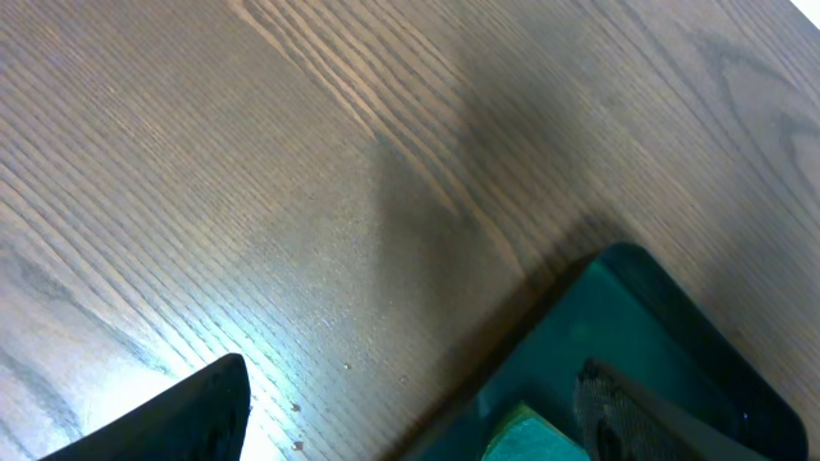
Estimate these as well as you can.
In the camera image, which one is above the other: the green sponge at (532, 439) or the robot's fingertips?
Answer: the robot's fingertips
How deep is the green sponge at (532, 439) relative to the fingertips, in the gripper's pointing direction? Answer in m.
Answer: approximately 0.089 m
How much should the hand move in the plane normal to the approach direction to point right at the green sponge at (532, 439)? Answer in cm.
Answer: 6.9 cm to the right; 13.8 cm down
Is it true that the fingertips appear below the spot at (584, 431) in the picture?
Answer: no
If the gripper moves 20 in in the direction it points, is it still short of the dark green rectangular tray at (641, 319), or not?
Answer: no
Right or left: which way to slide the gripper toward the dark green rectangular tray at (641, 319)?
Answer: right
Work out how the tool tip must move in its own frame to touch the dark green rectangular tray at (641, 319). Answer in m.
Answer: 0.159 m to the right; 0.109 m down; 0.161 m forward
